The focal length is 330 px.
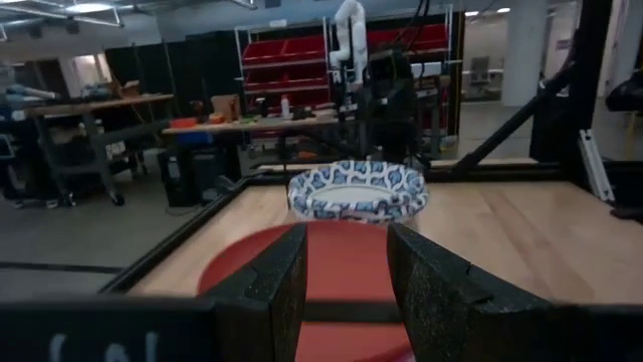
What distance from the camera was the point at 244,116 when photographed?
365.3 centimetres

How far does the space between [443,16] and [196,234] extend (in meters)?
4.255

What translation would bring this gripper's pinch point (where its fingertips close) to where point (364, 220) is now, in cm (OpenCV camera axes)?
(3.5, 2.1, 25.2)

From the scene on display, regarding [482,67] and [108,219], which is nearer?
[108,219]

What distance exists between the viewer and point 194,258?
0.503 metres

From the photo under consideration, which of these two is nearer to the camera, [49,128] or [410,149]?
[410,149]

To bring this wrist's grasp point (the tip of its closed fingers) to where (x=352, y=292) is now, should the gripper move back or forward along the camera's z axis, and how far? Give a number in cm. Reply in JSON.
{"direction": "forward", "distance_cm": 18.3}

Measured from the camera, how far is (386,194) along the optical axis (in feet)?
1.591

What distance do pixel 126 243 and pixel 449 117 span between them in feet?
13.000

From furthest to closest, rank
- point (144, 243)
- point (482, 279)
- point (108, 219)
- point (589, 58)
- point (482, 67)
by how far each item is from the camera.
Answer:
point (482, 67), point (108, 219), point (144, 243), point (589, 58), point (482, 279)

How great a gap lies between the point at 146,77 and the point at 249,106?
1.793 metres

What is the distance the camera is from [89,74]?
14.519ft

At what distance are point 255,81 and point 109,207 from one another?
225.5 centimetres

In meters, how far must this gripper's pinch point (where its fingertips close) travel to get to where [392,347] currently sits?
0.135

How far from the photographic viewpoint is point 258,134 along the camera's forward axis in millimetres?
3616

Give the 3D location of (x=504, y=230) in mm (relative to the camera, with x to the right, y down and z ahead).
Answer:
(286, 73, 509)

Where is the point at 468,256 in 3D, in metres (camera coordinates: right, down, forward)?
(0.201, 0.101, 0.450)

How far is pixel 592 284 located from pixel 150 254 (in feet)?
1.944

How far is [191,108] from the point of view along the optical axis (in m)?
3.495

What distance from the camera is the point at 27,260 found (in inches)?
94.20

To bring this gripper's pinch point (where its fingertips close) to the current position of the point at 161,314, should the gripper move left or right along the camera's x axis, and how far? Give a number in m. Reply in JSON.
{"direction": "left", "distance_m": 0.027}

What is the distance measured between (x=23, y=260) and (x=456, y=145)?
4539mm

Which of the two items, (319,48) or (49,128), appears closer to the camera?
(49,128)

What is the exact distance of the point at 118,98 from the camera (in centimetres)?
371.4

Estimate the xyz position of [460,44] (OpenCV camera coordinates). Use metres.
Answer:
(1.699, -1.730, 4.007)

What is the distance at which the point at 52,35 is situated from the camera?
4.473 m

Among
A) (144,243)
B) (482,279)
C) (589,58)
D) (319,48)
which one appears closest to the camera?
(482,279)
